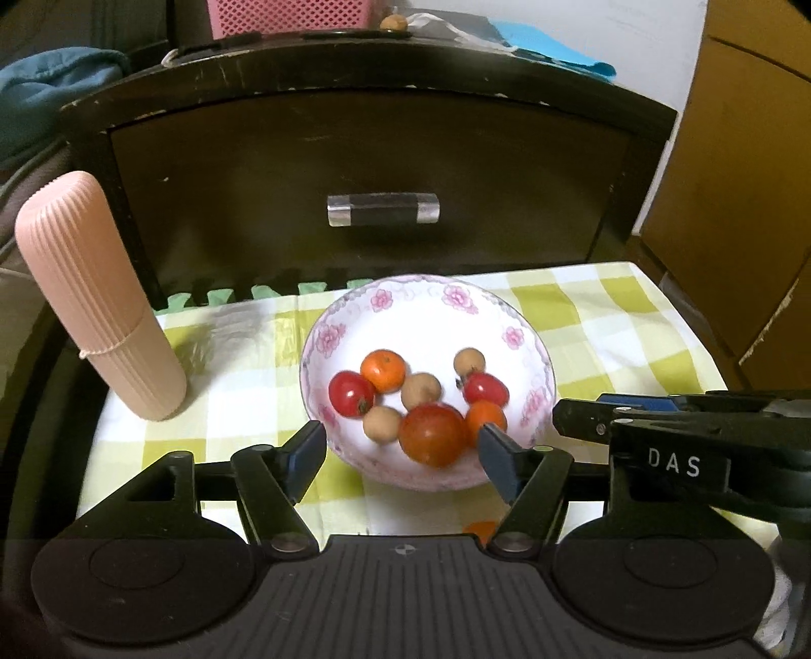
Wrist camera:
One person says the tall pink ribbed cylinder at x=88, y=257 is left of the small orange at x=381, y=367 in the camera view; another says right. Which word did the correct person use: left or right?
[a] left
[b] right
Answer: a
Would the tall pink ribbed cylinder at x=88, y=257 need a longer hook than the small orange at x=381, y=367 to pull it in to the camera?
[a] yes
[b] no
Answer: b
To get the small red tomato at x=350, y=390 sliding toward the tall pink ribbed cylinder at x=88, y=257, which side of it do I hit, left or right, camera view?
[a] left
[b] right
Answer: b
